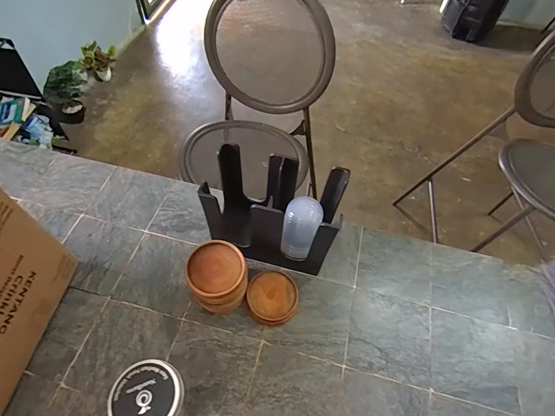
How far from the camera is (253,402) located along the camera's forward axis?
54.2 centimetres

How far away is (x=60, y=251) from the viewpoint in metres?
0.598

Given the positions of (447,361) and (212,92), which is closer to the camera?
(447,361)

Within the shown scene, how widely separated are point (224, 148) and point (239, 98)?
0.620m

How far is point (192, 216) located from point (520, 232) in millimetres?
1729

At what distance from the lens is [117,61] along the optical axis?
2369 millimetres

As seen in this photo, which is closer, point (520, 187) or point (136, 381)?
point (136, 381)

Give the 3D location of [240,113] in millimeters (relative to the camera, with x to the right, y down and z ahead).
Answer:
(-226, -572, 2025)

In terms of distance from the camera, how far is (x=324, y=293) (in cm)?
64.6

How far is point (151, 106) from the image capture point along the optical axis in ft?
7.254

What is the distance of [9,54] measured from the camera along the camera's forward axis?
144.5 centimetres

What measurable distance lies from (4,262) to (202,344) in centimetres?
32.4

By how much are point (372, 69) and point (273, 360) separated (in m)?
2.478

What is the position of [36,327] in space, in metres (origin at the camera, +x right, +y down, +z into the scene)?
(-0.397, 0.196, 0.549)

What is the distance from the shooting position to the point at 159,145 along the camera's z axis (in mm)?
2065

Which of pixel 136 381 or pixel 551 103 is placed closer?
pixel 136 381

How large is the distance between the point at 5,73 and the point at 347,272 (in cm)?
177.8

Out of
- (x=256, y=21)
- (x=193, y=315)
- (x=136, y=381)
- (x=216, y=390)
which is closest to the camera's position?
(x=136, y=381)

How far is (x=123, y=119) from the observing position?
215.6 cm

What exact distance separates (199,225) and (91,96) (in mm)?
1996

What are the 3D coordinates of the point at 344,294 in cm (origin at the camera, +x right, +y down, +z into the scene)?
(13.1, 16.9, 65.1)

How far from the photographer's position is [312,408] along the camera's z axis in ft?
1.780

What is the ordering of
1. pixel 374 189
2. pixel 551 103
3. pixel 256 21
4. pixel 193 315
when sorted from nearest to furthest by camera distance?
pixel 193 315
pixel 374 189
pixel 551 103
pixel 256 21
